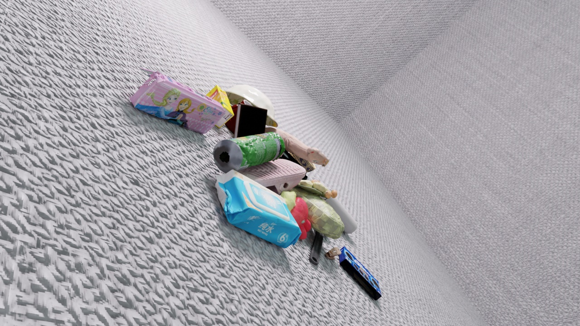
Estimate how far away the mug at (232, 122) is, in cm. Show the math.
Edge pixels: (245, 99), (227, 128)
Physical size ≈ 9.7 cm
Size in the image = sqrt((245 - 227)^2 + (128 - 99)^2) = 34 px
Focal length ≈ 420 px
Depth = focal length * physical size / size in the image = 420 * 9.7 / 34 = 119.8 cm
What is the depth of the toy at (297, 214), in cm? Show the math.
Edge pixels: (284, 191), (304, 239)
Physical size ≈ 12.6 cm
Size in the image = sqrt((304 - 284)^2 + (239 - 191)^2) = 52 px
Depth = focal length * physical size / size in the image = 420 * 12.6 / 52 = 101.8 cm
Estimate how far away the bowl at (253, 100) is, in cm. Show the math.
Edge pixels: (225, 91), (275, 121)
Physical size ≈ 18.6 cm
Size in the image = sqrt((275 - 225)^2 + (121 - 91)^2) = 58 px
Depth = focal length * physical size / size in the image = 420 * 18.6 / 58 = 134.7 cm
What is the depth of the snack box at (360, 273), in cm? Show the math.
Edge pixels: (340, 253), (381, 296)
Physical size ≈ 16.5 cm
Size in the image = sqrt((381 - 340)^2 + (296 - 253)^2) = 59 px
Depth = focal length * physical size / size in the image = 420 * 16.5 / 59 = 117.5 cm
